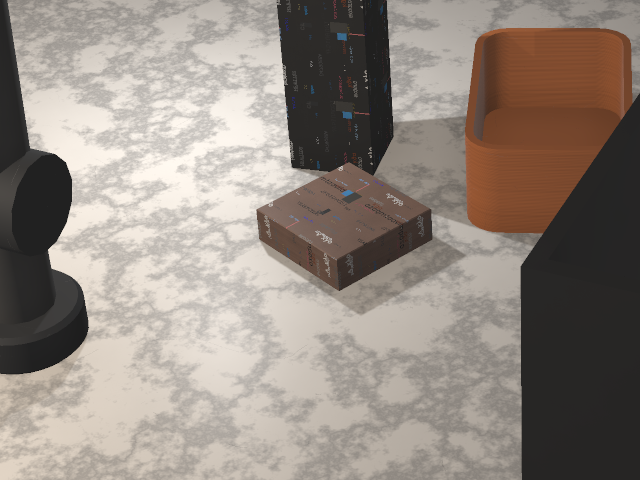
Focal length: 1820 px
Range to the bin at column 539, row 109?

around 5.4 ft

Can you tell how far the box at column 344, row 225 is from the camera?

around 4.8 ft

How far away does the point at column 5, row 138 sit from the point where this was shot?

around 4.3 ft

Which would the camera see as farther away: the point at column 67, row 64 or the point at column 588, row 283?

the point at column 67, row 64

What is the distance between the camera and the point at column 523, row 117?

around 5.4 ft

